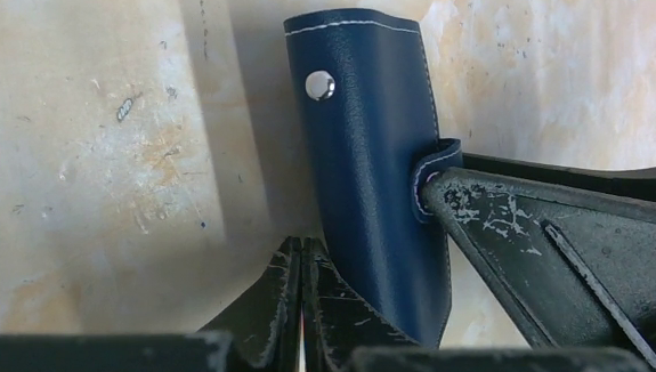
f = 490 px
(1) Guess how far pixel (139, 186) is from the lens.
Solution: It's roughly 4.7in from the lens.
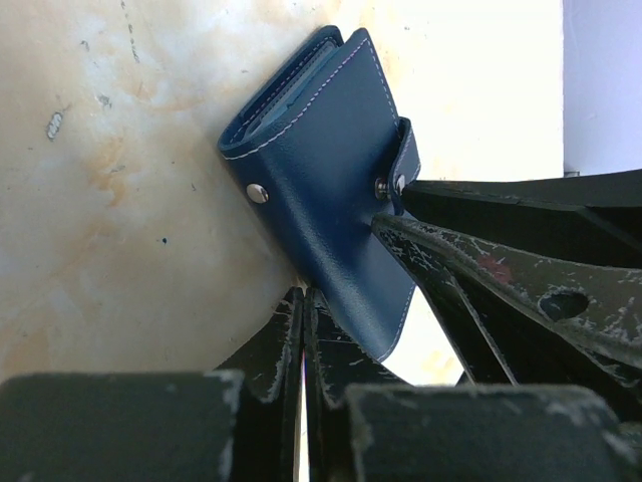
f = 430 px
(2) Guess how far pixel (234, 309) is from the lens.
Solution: It's roughly 5.2in from the lens.
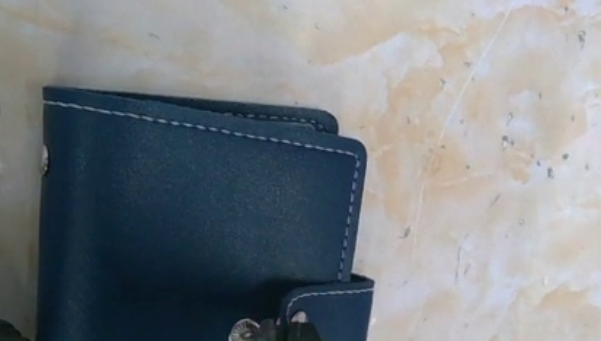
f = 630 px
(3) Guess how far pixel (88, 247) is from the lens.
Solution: It's roughly 5.5in from the lens.
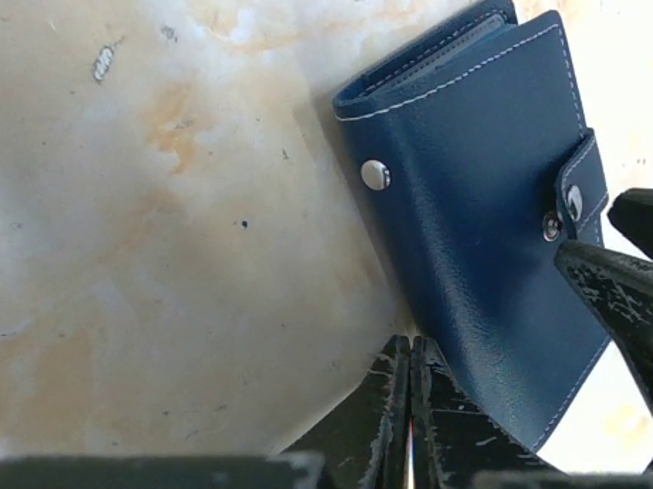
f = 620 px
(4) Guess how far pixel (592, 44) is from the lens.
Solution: It's roughly 7.8in from the lens.
